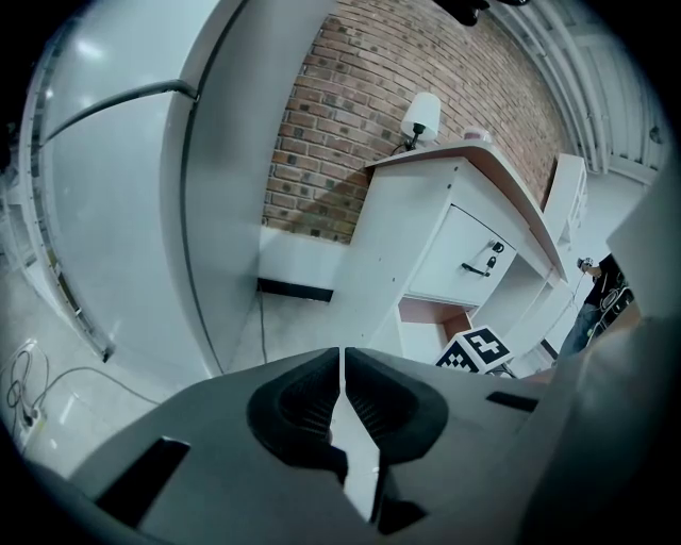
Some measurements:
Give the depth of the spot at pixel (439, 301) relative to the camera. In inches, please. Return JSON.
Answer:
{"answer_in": 14.3}
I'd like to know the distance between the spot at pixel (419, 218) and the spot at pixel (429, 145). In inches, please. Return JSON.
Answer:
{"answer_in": 28.4}
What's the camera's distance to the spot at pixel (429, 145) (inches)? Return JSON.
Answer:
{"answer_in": 25.9}
